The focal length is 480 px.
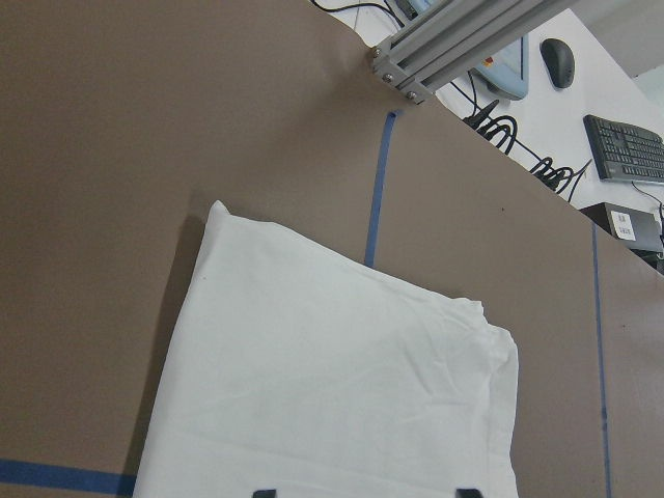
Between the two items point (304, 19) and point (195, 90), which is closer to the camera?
point (195, 90)

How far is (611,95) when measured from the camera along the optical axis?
46.12 inches

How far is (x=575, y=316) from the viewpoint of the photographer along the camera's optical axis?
60.1 cm

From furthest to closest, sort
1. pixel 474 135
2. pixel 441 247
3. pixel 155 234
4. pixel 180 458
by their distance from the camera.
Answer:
pixel 474 135 > pixel 441 247 > pixel 155 234 > pixel 180 458

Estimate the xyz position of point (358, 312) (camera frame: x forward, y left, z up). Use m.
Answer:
(0.385, -0.021, -0.049)

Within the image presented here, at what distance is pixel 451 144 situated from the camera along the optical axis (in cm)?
52.3

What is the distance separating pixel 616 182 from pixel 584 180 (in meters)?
0.166

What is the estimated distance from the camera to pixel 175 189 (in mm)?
315

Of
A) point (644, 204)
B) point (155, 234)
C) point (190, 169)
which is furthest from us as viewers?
point (644, 204)

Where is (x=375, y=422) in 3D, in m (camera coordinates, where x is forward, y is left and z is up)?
(0.368, -0.032, -0.130)

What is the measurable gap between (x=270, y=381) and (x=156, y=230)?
0.123 metres

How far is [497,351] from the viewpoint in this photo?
481mm

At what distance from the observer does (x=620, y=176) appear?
1.044 metres

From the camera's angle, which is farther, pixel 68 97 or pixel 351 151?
pixel 351 151

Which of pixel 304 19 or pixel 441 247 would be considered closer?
pixel 304 19

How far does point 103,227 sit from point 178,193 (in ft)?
0.176

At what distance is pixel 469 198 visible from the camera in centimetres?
51.9

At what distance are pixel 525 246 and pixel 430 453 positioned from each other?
284 mm

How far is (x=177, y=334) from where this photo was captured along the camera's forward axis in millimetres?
293

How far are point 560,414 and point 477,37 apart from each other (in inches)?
15.79

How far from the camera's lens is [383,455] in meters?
0.365

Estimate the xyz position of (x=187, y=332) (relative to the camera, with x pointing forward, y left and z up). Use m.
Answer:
(0.296, 0.089, -0.049)

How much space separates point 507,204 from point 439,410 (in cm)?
27.0
